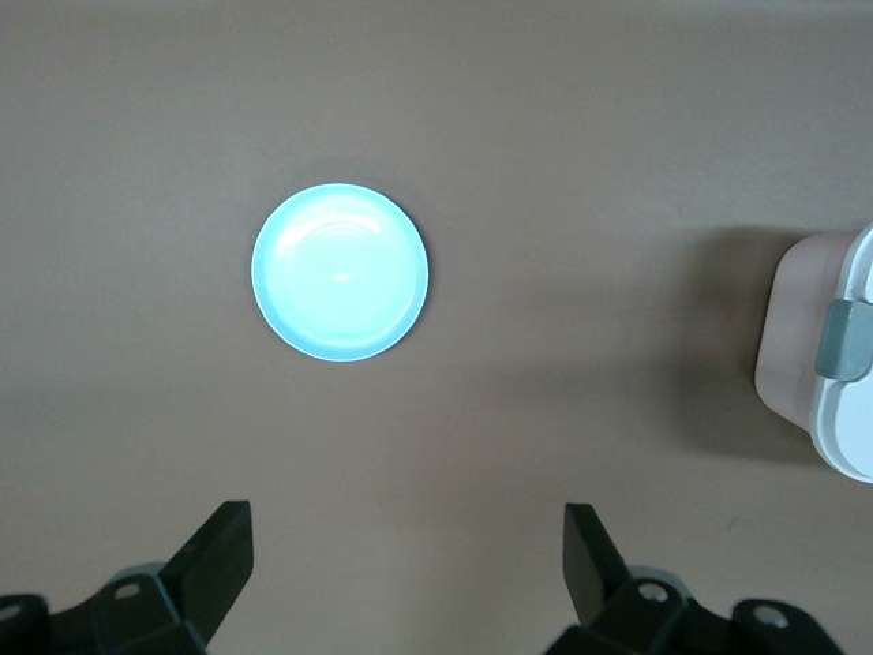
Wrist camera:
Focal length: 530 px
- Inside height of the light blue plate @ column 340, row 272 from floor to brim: 1.0 cm
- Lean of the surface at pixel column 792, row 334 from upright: 6 deg
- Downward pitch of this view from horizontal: 82 deg
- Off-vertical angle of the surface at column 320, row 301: 89 deg
